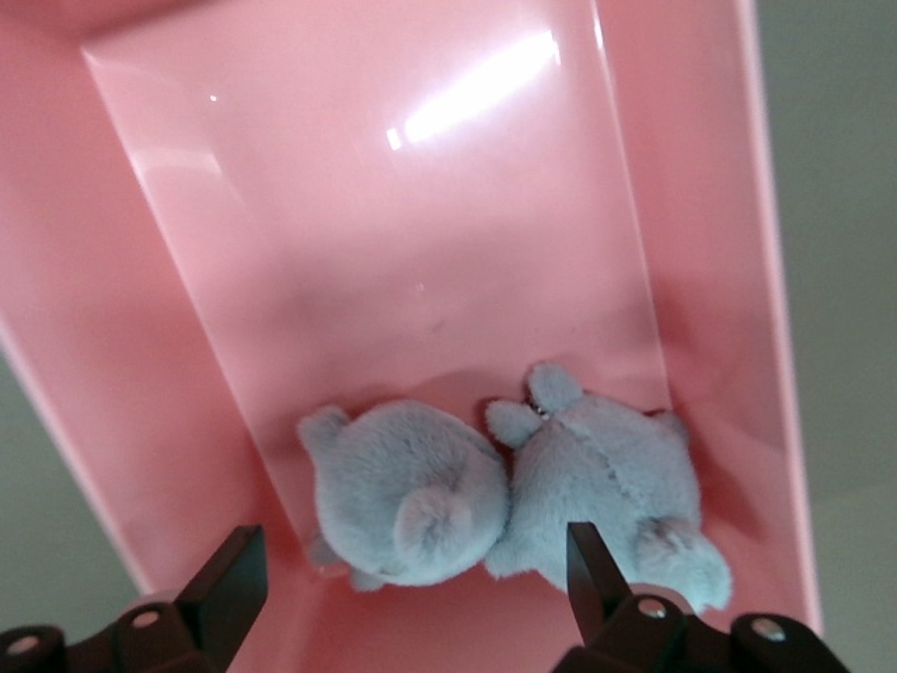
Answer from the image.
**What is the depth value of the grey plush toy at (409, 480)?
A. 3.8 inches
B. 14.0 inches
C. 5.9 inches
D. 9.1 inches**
D.

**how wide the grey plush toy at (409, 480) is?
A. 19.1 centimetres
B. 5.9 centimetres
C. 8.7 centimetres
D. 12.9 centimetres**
C.

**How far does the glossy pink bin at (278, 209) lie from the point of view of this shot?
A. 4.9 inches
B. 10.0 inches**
B.

